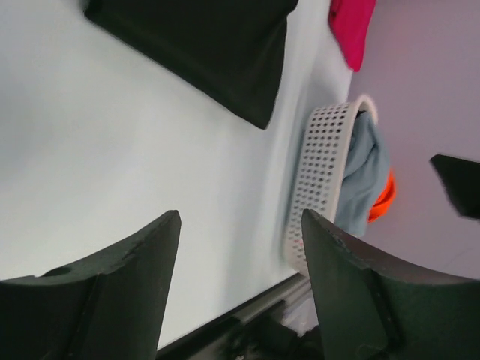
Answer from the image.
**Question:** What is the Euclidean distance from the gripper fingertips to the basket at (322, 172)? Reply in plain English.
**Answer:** 14.1 inches away.

